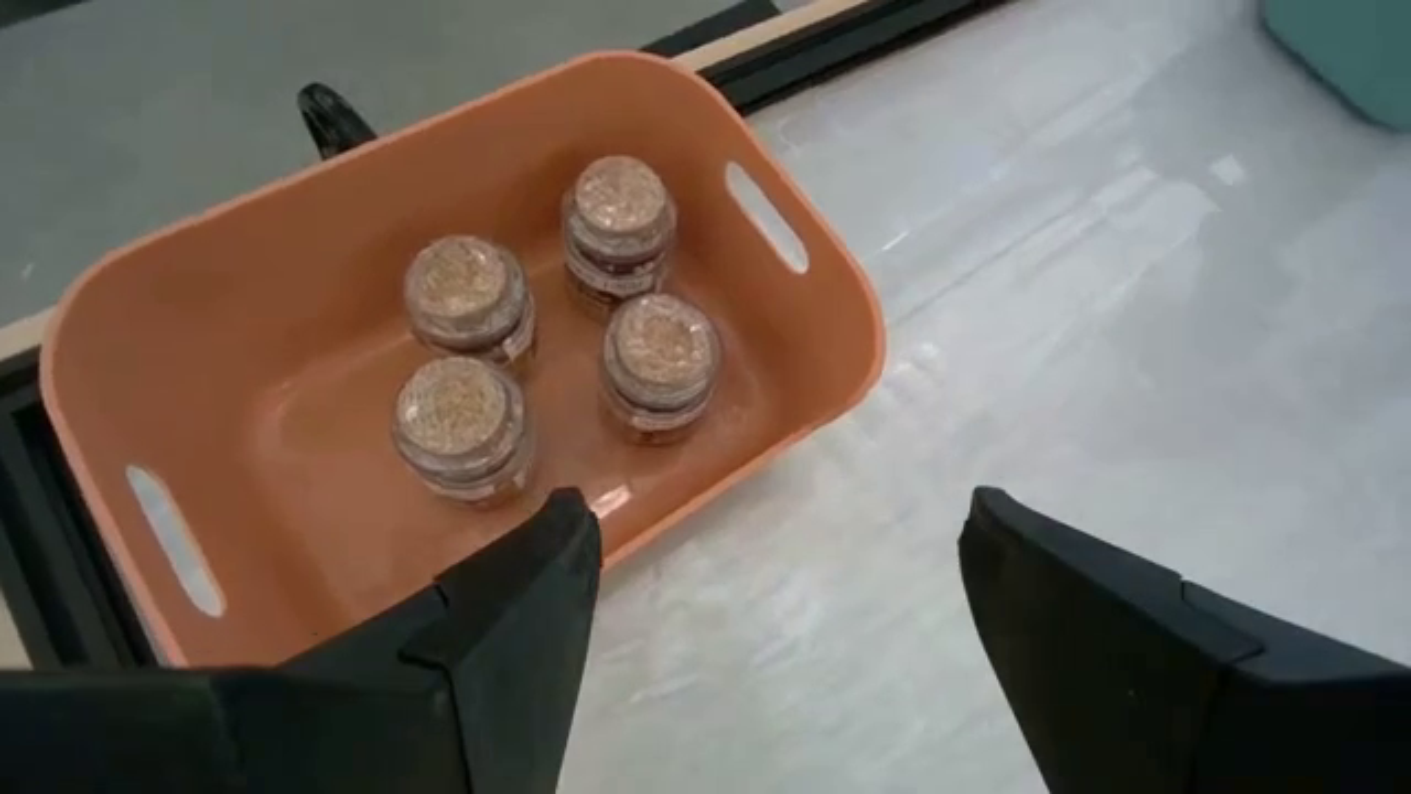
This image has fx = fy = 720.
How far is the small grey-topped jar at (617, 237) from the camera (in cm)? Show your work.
Real size ≈ 3.7 cm
Opposite edges: (565, 237), (673, 237)
Apparent size = 673 − 565 = 108 px
Distance from the camera = focal length × real size ÷ apparent size = 720 × 3.7 ÷ 108 = 24.7 cm
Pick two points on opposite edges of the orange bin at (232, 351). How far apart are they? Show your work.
Real size ≈ 21.5 cm
Opposite edges: (95, 518), (819, 216)
Apparent size = √((819 − 95)² + (518 − 216)²) = 784 px
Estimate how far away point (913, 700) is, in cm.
26.2
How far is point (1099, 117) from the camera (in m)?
0.38
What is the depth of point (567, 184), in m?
0.27
